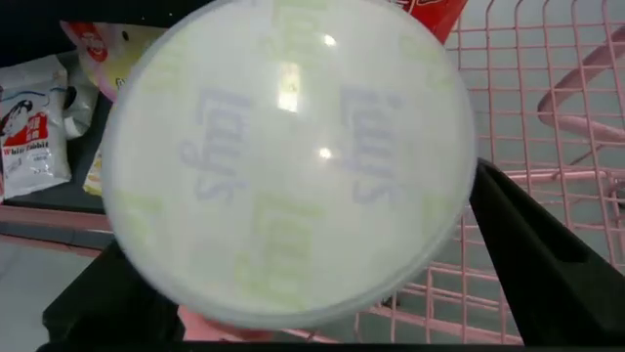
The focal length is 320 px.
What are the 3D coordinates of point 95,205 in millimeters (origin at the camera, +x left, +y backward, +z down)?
(309, -463, 40)

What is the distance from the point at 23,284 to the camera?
3.505 ft

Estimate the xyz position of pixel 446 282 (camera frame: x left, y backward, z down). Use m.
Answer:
(-0.310, -0.737, 0.238)

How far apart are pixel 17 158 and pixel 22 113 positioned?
71mm

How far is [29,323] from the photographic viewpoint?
1.021 metres

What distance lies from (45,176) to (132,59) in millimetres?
336

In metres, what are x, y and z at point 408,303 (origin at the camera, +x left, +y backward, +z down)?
(-0.213, -0.703, 0.274)

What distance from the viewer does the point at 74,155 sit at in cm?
50.5

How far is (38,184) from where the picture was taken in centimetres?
49.3

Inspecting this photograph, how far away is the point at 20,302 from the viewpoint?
3.457ft

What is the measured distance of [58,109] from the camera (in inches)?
19.36

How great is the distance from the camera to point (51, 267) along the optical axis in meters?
1.052

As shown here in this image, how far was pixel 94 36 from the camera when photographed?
29.2cm

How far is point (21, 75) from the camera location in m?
0.520
